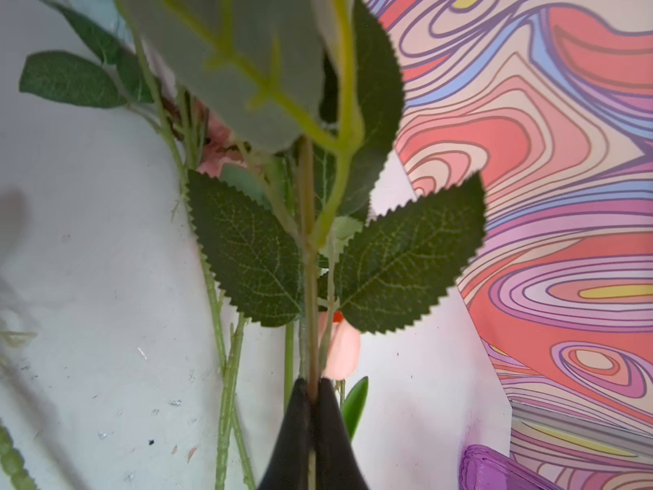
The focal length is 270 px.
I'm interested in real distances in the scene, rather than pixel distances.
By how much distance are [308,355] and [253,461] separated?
18.5 centimetres

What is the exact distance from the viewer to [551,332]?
597 millimetres

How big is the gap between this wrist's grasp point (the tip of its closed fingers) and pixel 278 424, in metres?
0.166

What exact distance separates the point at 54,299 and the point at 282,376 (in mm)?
165

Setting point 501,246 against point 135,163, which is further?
point 501,246

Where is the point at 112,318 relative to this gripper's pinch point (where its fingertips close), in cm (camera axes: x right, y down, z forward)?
(-11.8, -0.9, 5.7)

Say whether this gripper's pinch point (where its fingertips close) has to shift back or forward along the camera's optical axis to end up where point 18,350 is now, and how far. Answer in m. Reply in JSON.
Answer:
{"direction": "forward", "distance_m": 0.029}

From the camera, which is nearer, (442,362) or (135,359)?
(135,359)

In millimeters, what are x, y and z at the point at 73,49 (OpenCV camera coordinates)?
(-144, -104, 145)

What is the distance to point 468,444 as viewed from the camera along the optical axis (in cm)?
53.3

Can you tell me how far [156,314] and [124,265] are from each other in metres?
0.035

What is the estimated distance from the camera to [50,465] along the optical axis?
129 millimetres

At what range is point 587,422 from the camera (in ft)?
2.438

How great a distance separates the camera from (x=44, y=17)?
136mm

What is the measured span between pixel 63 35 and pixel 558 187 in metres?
0.549

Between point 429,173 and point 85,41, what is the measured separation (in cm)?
45.0

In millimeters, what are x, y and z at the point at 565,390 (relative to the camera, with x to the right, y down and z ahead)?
(567, 323, 698)

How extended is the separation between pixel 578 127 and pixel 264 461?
48.7 centimetres

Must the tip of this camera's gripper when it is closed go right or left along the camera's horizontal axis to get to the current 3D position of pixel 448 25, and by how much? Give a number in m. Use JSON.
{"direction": "right", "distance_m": 0.152}

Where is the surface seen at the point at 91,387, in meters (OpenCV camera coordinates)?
(-0.129, 0.073, 0.143)

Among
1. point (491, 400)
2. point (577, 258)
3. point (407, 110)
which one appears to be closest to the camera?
point (407, 110)

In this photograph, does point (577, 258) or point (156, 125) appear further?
point (577, 258)

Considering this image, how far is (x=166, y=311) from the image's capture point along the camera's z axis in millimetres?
173

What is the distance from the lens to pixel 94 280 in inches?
5.78

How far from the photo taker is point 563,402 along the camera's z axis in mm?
729

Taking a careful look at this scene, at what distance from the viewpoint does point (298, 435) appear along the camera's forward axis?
0.070 meters

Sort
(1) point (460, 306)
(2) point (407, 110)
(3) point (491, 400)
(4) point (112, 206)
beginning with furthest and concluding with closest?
(3) point (491, 400)
(1) point (460, 306)
(2) point (407, 110)
(4) point (112, 206)
